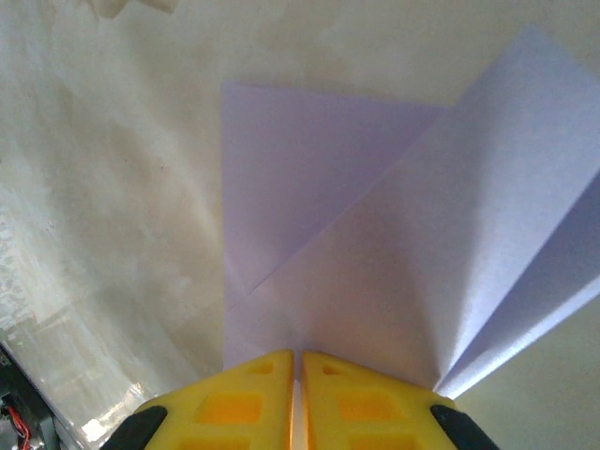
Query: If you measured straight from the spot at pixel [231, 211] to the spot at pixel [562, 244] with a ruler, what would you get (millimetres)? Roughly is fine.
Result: Close to 70 millimetres.
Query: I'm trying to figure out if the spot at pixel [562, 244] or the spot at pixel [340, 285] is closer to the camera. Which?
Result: It looks like the spot at pixel [562, 244] is nearer.
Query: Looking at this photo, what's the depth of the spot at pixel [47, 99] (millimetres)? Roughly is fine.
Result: Estimated at 142 millimetres.
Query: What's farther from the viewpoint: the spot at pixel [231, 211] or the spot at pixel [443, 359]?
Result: Looks like the spot at pixel [231, 211].
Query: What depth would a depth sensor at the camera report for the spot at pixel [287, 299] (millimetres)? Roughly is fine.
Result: Roughly 91 millimetres from the viewpoint.
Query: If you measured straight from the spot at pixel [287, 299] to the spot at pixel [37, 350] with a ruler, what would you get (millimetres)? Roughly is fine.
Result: About 275 millimetres, straight-line.
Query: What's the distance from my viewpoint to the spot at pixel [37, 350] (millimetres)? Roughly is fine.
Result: It's about 272 millimetres away.
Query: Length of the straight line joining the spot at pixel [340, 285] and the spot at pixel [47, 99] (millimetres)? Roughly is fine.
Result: They're about 139 millimetres apart.
